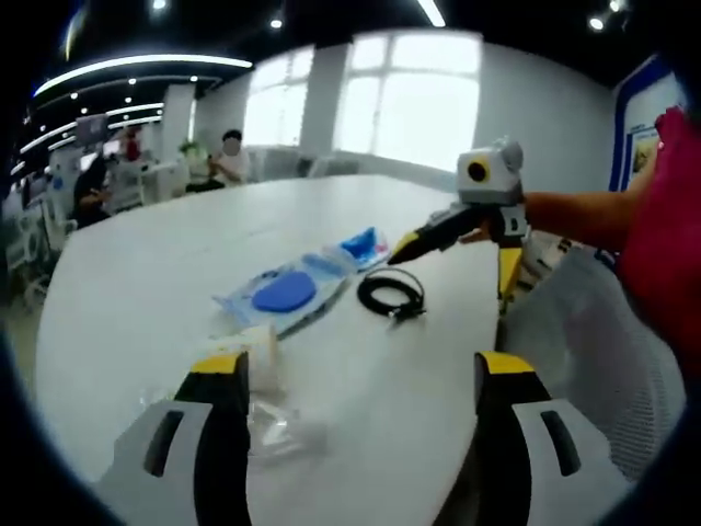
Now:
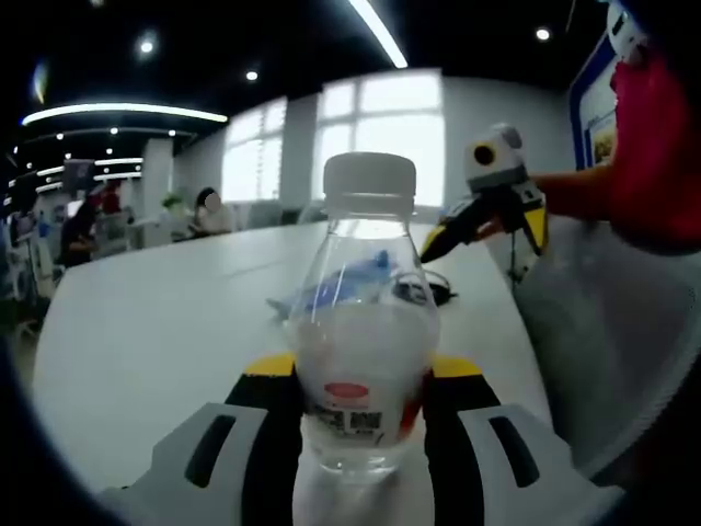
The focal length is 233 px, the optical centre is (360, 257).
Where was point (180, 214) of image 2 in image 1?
[196, 159]
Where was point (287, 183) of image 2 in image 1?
[308, 131]
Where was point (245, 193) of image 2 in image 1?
[266, 138]
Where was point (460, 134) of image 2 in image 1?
[494, 105]
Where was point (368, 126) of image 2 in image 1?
[398, 81]
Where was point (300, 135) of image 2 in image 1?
[326, 84]
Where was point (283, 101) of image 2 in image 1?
[311, 49]
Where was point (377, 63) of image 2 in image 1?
[412, 18]
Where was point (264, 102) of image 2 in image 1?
[291, 49]
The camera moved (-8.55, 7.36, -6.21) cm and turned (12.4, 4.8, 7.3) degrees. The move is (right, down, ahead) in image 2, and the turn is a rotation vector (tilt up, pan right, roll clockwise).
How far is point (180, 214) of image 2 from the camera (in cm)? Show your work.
In image 1: (196, 159)
Lens distortion: too large to triangulate
Depth by eye ~ 243.0 cm
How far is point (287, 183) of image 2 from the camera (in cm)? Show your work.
In image 1: (308, 131)
Lens distortion: too large to triangulate
Depth by eye ~ 322.0 cm
